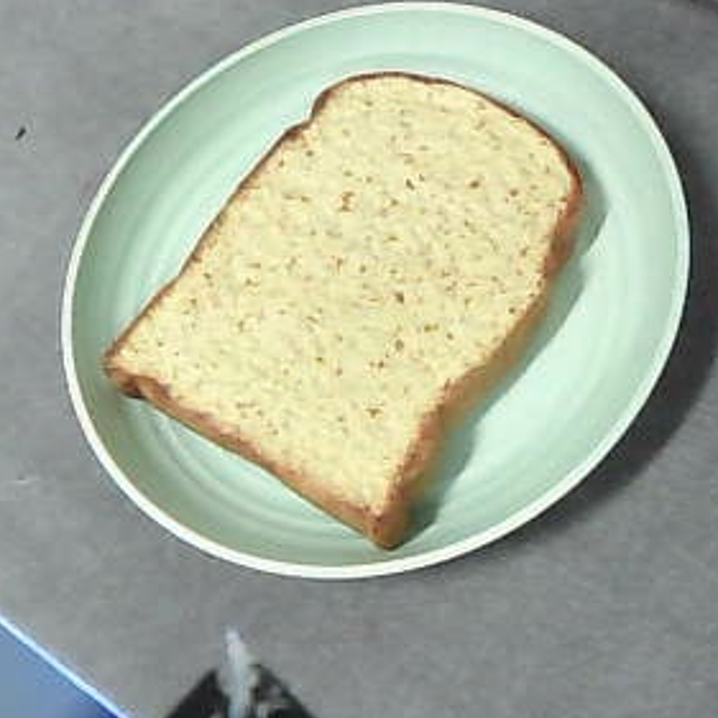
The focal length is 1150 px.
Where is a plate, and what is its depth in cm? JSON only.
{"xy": [563, 410], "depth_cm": 34.6}
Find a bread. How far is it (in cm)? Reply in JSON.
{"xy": [359, 295], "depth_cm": 35.7}
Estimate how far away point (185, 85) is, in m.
0.438
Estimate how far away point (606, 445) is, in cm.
31.4
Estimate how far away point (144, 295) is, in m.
0.393
